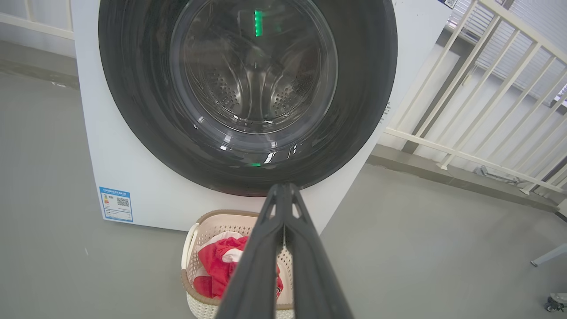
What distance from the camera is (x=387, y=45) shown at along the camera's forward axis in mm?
357

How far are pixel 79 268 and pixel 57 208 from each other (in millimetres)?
224

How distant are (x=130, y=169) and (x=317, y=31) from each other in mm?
492

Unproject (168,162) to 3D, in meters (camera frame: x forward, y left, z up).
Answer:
(0.448, 0.242, 0.020)

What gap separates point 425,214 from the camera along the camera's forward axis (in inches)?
47.67

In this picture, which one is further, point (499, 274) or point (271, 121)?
point (499, 274)

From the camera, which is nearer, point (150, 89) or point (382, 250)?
point (150, 89)

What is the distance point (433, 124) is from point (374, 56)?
1.726 m

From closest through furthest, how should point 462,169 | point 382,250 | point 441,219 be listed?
point 382,250
point 441,219
point 462,169

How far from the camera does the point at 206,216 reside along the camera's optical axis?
0.534 m

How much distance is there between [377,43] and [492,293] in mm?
1107

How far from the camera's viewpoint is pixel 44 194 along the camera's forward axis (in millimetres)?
591

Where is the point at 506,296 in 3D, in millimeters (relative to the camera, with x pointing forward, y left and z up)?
(849, -930, -520)

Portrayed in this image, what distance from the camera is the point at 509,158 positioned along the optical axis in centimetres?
181.8

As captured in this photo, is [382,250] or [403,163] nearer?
[382,250]

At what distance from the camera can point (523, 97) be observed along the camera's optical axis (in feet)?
4.876

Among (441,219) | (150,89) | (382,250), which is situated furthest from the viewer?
(441,219)

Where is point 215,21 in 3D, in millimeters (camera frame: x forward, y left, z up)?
(381, 124, 274)

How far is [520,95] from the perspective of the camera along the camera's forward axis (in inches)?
58.17

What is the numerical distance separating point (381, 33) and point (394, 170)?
1.455 metres

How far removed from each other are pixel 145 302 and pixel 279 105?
533 millimetres

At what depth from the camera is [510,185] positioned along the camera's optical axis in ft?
6.663

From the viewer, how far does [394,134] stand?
5.184ft
